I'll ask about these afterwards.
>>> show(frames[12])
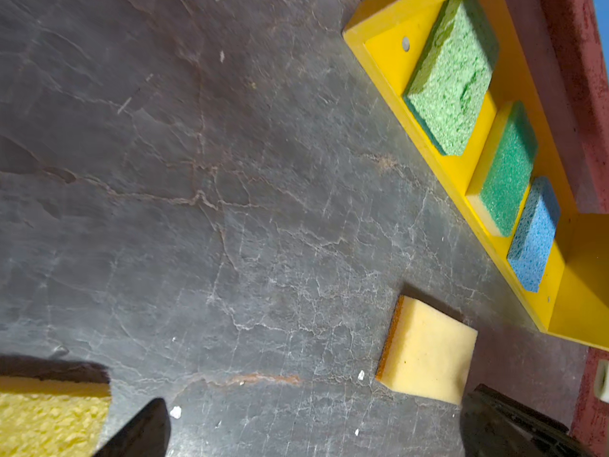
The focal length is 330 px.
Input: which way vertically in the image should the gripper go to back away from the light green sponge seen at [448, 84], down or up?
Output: down
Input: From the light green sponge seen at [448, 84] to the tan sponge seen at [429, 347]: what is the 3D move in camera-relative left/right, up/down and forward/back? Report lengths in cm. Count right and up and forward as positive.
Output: [-0.6, -20.2, 2.7]
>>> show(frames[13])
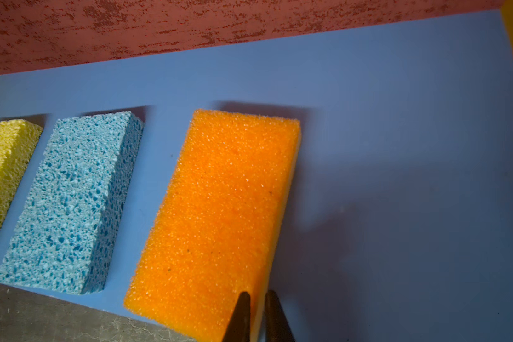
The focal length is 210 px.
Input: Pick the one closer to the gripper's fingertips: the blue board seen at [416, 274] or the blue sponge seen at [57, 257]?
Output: blue board
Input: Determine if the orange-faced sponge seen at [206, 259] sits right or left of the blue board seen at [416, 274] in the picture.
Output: left
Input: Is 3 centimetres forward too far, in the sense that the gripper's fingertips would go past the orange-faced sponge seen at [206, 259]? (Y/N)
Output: Y
